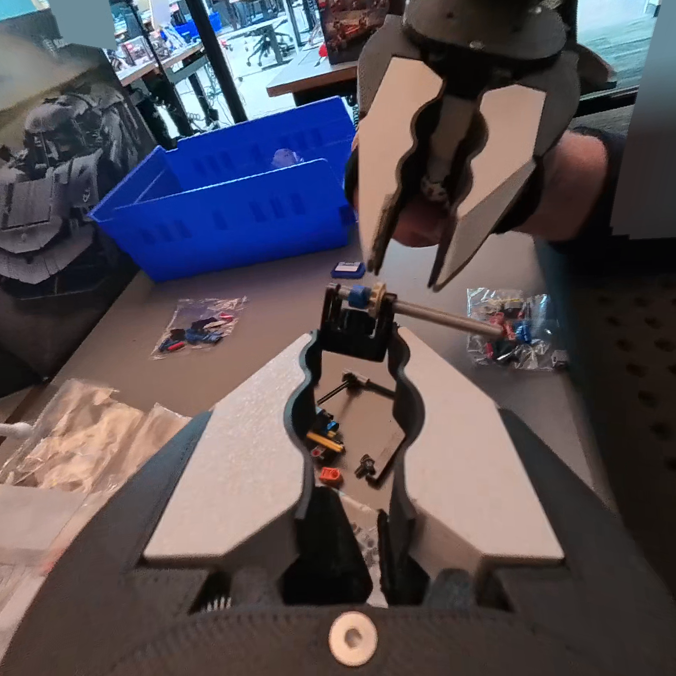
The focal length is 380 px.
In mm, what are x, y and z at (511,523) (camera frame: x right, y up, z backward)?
(31, -33, -63)

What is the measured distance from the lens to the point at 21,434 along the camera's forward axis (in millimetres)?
211

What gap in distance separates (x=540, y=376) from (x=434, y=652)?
26.2 centimetres

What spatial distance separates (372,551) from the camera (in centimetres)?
21.0

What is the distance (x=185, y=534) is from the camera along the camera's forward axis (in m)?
0.064

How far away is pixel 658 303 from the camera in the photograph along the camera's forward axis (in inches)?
10.29

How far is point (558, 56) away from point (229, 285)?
377 mm

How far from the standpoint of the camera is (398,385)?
4.04 inches

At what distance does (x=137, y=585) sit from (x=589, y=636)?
0.216 feet

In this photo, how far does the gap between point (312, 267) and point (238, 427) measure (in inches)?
14.95

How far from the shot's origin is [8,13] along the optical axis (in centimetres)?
545.8

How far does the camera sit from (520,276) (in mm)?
349

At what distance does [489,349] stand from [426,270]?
0.430 feet

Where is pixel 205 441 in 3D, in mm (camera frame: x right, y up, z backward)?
(-29, -23, -84)

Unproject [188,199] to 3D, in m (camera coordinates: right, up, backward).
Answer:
(-0.157, 0.143, -0.431)

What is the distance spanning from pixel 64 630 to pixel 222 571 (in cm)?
2.1

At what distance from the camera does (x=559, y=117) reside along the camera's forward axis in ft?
0.515

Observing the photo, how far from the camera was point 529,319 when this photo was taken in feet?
1.009
